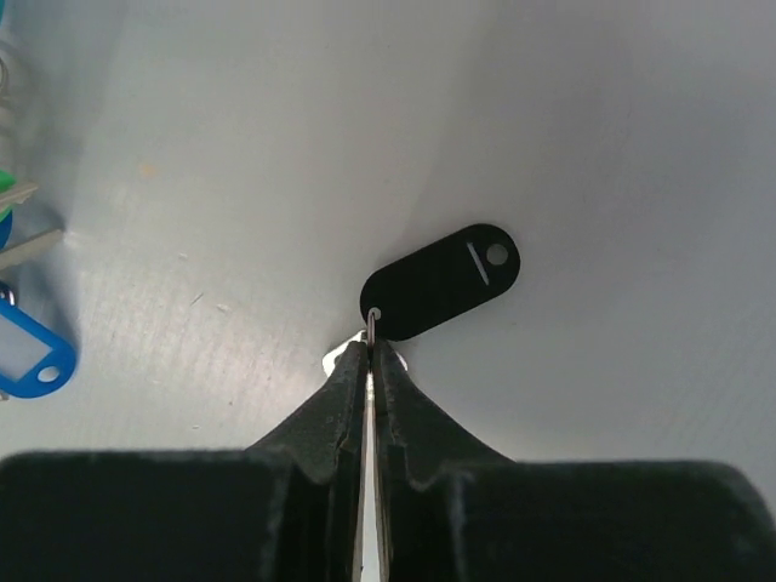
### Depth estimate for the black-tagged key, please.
15.5 cm

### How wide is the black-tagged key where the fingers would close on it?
2.3 cm

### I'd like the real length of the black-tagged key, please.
4.5 cm

